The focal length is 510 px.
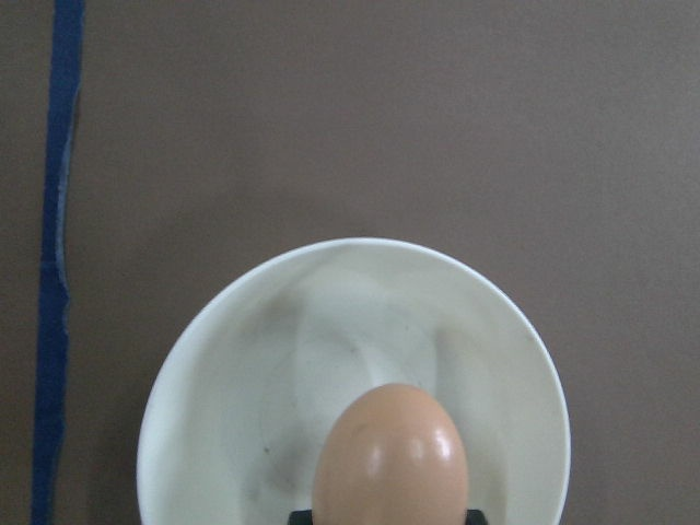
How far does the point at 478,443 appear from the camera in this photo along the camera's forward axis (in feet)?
0.587

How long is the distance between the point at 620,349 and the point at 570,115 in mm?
96

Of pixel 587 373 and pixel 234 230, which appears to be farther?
pixel 587 373

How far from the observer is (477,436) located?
179mm

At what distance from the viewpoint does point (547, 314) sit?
0.200m

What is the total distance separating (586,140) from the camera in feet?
0.672

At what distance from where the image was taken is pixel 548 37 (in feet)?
0.667

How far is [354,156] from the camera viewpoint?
18.9 cm

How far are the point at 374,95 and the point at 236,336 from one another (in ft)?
0.333

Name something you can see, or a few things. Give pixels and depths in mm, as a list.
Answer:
- egg (389,459): 142 mm
- bowl (273,361): 176 mm

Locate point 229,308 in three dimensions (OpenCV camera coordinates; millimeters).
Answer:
(-39, 14, 162)

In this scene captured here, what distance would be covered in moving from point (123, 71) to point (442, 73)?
0.116 meters

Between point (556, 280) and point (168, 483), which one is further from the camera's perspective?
point (556, 280)

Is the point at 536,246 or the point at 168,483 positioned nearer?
the point at 168,483

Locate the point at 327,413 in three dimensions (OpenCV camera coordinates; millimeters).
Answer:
(-8, 53, 180)

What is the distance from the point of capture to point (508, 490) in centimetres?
17.2

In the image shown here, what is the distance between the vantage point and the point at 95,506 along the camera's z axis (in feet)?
0.564

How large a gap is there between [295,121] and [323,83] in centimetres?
1.8
